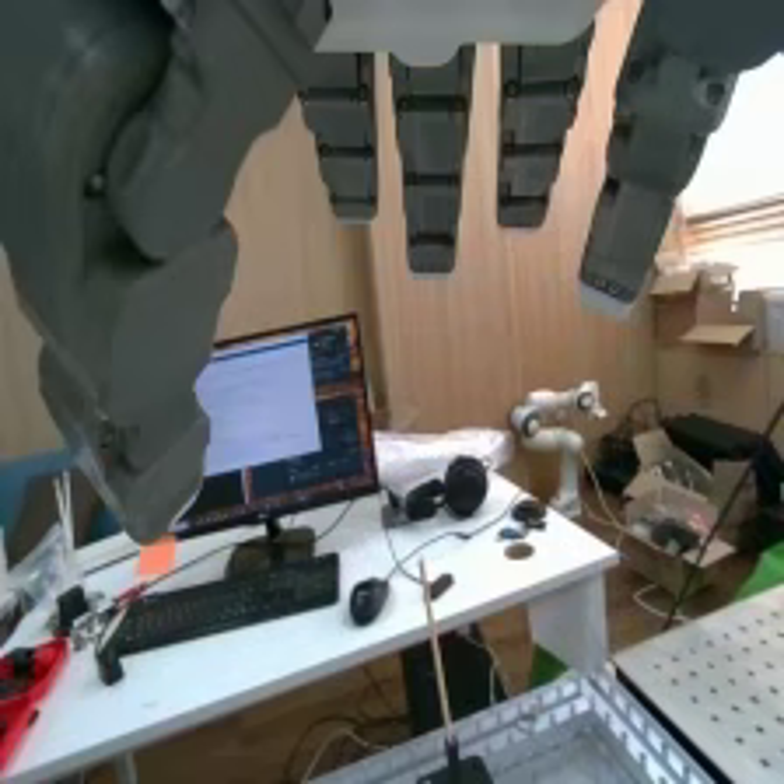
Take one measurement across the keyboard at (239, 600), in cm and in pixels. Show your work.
Actual size: about 42.7 cm
Edge pixels: (118, 630), (339, 576)
Size in pixels = sqrt((339 - 118)^2 + (630 - 576)^2) = 228 px
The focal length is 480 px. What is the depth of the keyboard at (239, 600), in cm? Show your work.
Distance = focal length * actual size / size in pixels = 480 * 42.7 / 228 = 89.9 cm
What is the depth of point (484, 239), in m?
2.748
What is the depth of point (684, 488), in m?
2.190
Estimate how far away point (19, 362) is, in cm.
229.6
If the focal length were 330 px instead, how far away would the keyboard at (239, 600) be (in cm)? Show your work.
Distance = focal length * actual size / size in pixels = 330 * 42.7 / 228 = 61.8 cm
